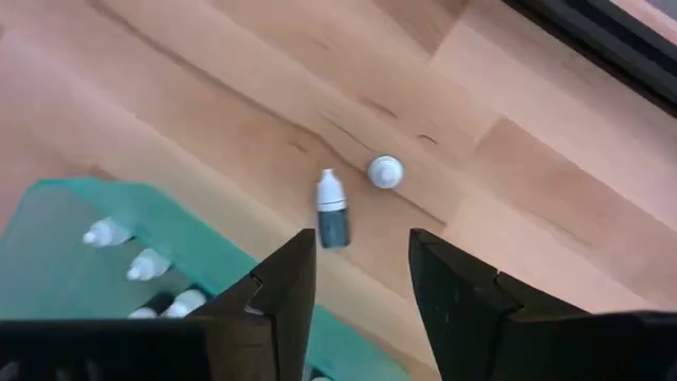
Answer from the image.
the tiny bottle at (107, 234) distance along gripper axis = 3.0 in
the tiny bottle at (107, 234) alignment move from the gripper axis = left 5.5 in / down 1.4 in
